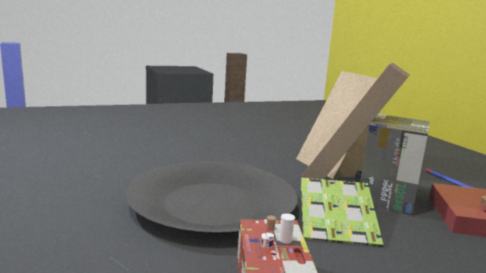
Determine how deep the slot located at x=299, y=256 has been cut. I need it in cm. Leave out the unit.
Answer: 0.4
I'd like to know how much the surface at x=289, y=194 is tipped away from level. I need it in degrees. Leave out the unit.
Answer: 23
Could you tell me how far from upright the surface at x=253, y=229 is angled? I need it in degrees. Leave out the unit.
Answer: 90
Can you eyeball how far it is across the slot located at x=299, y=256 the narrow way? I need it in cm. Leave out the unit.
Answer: 0.8
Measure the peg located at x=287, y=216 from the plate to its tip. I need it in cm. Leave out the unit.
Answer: 2.6
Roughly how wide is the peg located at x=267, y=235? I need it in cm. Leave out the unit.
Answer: 1.2
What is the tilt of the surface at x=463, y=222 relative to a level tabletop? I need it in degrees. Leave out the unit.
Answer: 90
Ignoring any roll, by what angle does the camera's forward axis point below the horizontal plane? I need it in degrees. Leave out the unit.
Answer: 16
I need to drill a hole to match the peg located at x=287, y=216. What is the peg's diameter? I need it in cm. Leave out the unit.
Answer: 1.3
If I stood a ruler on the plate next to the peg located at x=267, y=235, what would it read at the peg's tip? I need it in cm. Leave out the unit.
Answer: 1.0
